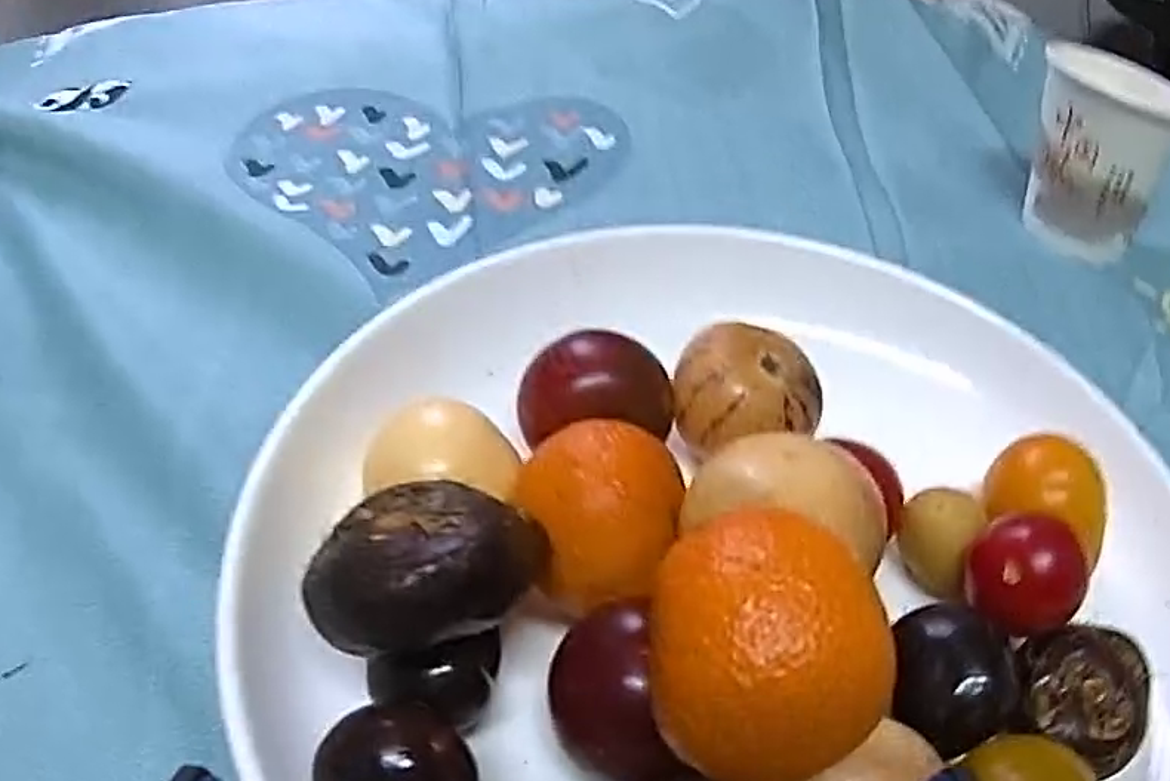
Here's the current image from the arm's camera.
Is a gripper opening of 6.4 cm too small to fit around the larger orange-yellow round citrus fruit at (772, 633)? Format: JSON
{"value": false}
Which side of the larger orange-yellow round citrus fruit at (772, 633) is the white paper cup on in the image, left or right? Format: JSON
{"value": "right"}
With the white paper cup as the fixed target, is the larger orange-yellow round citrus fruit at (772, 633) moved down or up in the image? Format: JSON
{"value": "up"}
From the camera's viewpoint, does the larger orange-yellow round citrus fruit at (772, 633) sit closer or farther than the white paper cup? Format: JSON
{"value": "closer"}
